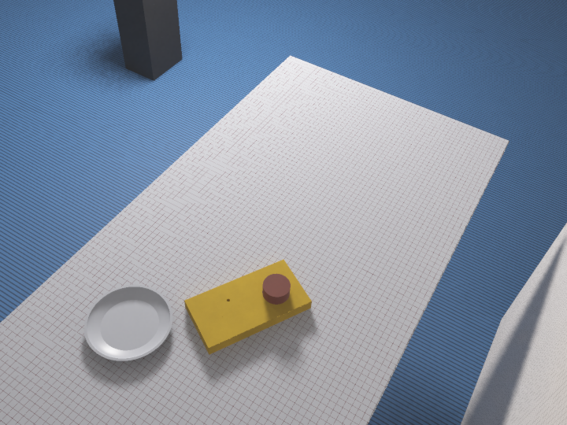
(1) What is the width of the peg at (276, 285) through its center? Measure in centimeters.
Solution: around 5.2 cm
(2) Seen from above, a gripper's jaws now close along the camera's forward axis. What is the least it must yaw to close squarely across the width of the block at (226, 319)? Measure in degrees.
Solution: around 29 deg
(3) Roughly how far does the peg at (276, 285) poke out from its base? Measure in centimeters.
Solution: around 2.5 cm
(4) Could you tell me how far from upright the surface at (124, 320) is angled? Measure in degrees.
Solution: around 90 deg
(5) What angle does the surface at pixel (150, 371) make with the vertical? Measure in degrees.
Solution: around 90 deg
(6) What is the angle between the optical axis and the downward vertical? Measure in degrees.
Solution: around 41 deg
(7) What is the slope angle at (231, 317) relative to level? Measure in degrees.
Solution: around 0 deg
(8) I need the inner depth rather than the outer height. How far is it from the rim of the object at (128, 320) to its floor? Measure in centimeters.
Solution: around 1.2 cm
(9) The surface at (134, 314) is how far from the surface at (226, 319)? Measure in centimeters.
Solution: around 17.3 cm
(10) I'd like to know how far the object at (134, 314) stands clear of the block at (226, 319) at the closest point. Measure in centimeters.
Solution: around 2.6 cm
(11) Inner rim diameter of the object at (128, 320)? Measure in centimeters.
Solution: around 14.7 cm
